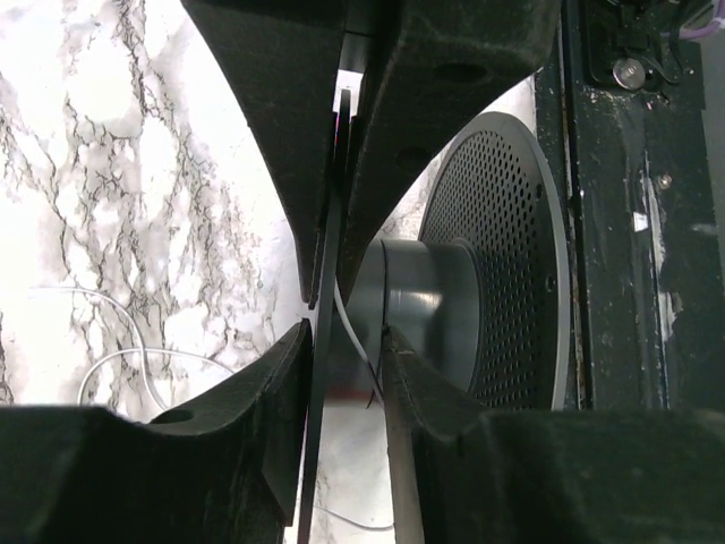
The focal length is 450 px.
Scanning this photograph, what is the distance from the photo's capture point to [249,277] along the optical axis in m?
0.308

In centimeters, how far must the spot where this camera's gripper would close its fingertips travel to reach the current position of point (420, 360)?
4.6

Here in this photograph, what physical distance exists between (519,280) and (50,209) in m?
0.305

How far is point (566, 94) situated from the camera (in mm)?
378

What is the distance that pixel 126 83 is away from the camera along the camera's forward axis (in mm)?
317

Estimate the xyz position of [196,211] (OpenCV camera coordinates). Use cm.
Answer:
(-11.8, -4.6, 31.0)

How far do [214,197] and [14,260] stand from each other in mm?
134

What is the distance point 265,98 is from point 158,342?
0.255 m

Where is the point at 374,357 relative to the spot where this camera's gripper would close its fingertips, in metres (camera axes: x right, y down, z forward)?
(0.010, 0.014, 0.031)

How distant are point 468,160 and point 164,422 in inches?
6.49

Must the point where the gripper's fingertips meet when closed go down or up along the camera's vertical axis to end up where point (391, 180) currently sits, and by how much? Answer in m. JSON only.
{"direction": "up", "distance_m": 0.041}

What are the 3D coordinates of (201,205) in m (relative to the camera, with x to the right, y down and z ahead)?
(-0.116, -0.050, 0.311)

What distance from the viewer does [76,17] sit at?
0.319 metres

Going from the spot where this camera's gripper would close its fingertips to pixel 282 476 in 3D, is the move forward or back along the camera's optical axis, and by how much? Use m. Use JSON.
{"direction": "back", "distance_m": 0.055}

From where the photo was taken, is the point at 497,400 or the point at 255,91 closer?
the point at 255,91

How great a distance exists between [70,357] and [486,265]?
0.267m

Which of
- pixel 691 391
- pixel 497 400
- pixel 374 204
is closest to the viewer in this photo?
pixel 374 204

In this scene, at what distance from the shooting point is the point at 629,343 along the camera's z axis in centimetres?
34.6

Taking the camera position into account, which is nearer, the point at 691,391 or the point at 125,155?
the point at 125,155

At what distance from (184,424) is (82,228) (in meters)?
0.288

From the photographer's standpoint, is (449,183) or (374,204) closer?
(374,204)

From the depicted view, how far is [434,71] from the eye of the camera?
0.066 metres

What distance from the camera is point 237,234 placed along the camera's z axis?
31.2 centimetres

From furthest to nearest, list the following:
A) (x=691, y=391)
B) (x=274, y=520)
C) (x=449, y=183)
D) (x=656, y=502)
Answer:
(x=691, y=391) > (x=449, y=183) > (x=274, y=520) > (x=656, y=502)

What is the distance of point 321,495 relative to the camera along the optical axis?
0.961 ft

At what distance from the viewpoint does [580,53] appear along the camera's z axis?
1.252ft

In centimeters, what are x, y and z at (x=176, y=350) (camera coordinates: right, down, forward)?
(-12.6, 4.9, 29.3)
